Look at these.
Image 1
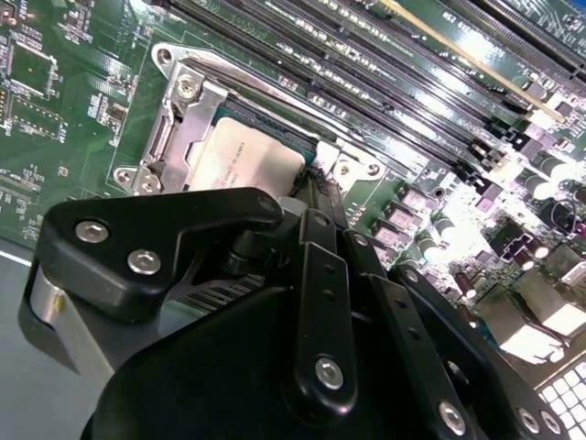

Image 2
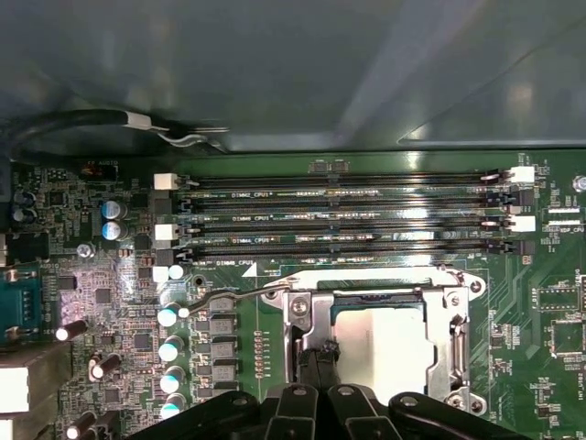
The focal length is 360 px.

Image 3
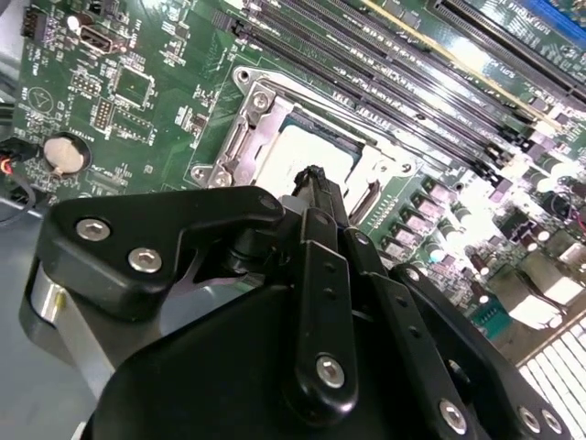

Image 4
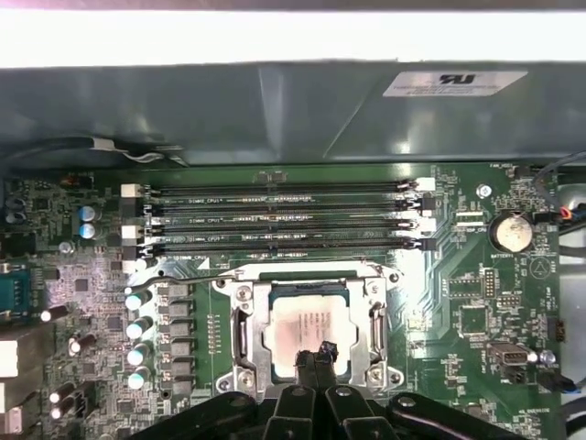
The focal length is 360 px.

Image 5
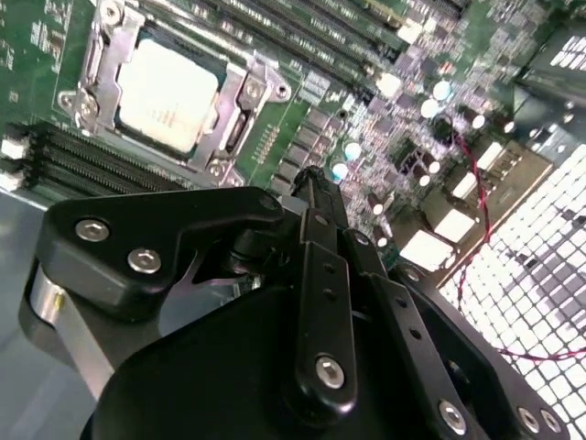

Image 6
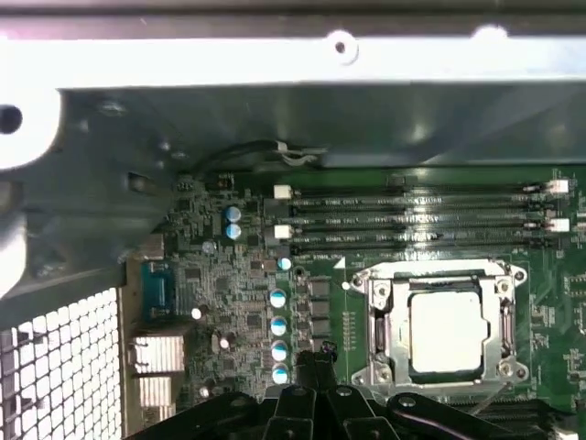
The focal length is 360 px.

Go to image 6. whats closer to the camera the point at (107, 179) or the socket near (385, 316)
It looks like the point at (107, 179) is nearer.

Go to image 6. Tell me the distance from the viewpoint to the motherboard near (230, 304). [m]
It's roughly 0.203 m from the lens.

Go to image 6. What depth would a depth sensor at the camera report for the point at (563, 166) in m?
0.210 m, roughly.

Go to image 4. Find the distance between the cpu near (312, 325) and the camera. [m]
0.192 m.

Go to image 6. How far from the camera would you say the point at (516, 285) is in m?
Roughly 0.209 m.

